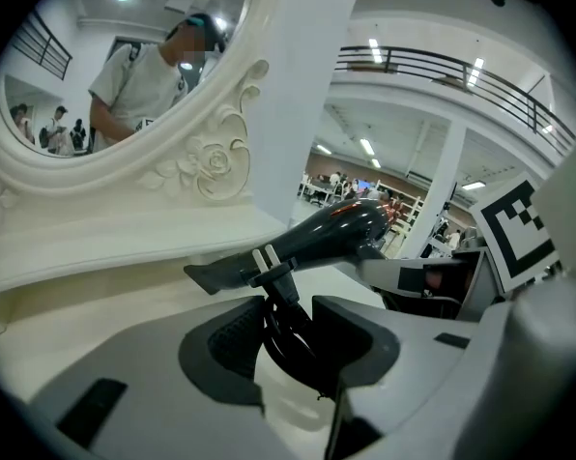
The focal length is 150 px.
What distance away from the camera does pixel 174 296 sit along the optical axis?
0.184 metres

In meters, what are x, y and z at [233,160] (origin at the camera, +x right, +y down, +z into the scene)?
(-0.112, -0.142, 0.271)

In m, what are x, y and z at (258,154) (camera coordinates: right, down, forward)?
(-0.077, -0.199, 0.352)

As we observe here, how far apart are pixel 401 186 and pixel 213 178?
5.172 m

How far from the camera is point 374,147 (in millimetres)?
3400

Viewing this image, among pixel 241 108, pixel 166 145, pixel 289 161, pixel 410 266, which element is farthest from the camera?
pixel 289 161

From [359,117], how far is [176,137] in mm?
3591

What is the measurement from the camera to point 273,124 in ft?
1.111

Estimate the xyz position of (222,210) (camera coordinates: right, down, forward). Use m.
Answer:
(-0.139, -0.042, 0.294)

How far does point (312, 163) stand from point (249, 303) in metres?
4.966

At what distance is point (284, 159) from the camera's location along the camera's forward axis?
1.465ft

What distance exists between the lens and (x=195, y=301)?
194mm

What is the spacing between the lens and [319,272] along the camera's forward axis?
348 mm

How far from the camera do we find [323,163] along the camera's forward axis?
4.396m

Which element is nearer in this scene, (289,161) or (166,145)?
(166,145)

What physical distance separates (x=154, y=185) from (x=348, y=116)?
3.741 m

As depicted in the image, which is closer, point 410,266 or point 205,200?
point 410,266

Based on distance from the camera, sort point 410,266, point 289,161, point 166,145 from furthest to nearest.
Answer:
point 289,161, point 166,145, point 410,266

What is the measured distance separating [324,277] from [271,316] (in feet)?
0.838

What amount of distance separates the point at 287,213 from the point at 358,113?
10.111 feet

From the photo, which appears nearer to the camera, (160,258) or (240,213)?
(160,258)

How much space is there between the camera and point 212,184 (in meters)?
0.260

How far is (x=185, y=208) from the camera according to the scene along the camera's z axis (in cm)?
24.4
